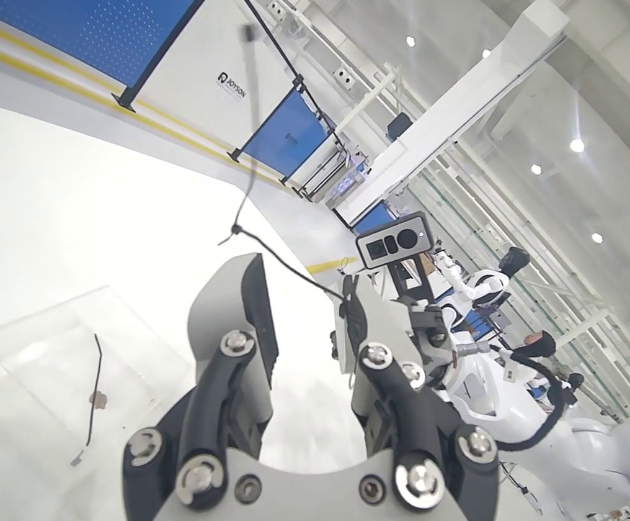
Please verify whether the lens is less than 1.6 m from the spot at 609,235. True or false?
False.
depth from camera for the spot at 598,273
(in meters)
4.34
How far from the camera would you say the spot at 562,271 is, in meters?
4.64
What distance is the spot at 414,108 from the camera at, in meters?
4.94
